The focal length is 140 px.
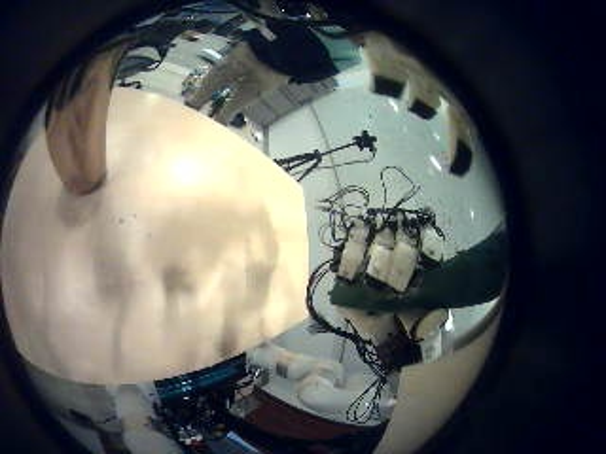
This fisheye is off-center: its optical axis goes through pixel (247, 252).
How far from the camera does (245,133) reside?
1.56 metres

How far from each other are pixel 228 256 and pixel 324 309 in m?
1.19

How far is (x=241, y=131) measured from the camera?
150.7cm

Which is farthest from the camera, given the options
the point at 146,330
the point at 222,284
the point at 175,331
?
the point at 222,284

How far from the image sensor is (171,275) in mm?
265

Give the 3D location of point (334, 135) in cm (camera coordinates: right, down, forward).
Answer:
(78.0, -107.7, 93.9)

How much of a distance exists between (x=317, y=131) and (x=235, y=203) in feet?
4.92

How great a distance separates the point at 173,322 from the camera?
25.4 cm

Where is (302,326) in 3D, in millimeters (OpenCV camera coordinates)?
(528, 754, 1281)

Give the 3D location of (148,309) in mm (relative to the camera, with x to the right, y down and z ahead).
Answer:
(-192, 110, 224)

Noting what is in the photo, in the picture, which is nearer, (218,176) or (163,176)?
(163,176)

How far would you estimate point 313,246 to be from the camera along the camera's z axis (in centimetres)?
119.1

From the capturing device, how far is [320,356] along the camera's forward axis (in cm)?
109.0

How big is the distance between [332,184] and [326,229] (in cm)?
39.1

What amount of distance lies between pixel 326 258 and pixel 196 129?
1.21 meters

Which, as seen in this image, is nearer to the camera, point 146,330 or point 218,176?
point 146,330

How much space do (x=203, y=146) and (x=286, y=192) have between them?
0.46m

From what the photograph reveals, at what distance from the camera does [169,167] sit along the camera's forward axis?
0.27 metres

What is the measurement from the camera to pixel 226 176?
1.279 ft

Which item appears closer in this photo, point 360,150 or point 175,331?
point 175,331

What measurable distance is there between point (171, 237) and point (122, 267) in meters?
0.11

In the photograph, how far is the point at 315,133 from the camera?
1112mm

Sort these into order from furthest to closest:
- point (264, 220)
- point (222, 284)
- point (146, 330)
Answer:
point (264, 220), point (222, 284), point (146, 330)
